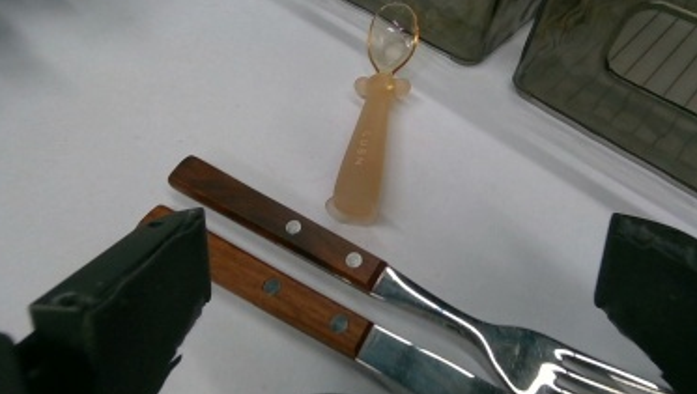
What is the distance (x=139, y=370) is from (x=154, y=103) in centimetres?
17.7

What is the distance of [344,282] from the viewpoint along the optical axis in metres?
0.15

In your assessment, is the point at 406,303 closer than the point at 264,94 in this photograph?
Yes

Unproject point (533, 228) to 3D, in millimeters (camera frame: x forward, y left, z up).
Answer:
(159, -73, -13)

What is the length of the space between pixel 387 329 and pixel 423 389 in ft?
0.07

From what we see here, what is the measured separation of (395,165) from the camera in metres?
0.18

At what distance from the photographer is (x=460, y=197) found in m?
0.17

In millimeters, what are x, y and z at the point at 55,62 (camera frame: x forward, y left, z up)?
(233, 167, 77)

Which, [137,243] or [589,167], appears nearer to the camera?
[137,243]

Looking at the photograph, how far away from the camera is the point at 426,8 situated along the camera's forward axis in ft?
0.68

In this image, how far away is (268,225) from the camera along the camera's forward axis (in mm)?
155

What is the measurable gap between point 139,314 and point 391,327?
9.5 centimetres

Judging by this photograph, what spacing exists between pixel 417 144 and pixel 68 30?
0.23m

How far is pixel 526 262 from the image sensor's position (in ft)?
0.50

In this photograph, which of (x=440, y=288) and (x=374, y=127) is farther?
(x=374, y=127)

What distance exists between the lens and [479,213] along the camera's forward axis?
16.4 cm

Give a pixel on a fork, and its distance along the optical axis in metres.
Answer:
(283, 225), 0.154 metres

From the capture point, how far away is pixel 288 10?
0.25 m
